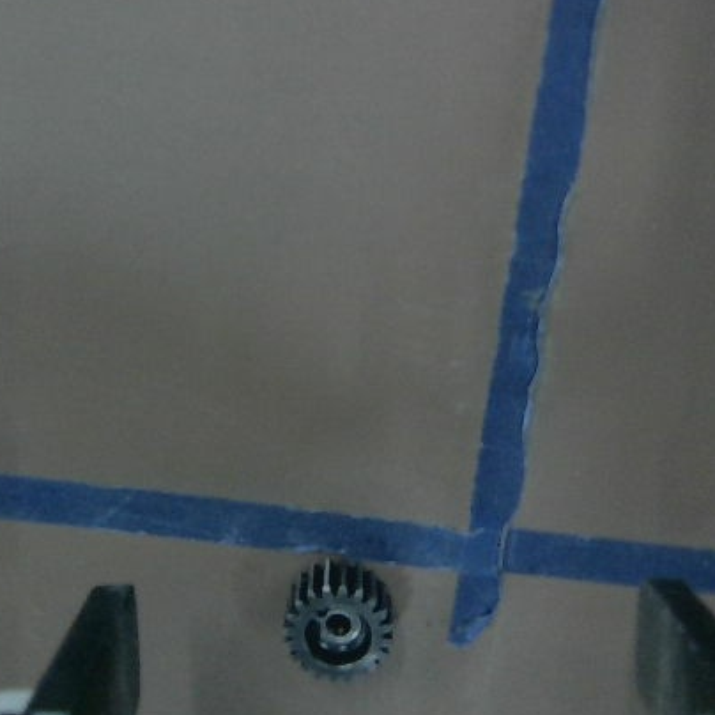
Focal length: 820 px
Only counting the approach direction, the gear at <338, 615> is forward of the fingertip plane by 6 mm.
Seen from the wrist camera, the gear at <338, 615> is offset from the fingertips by 8 mm left.
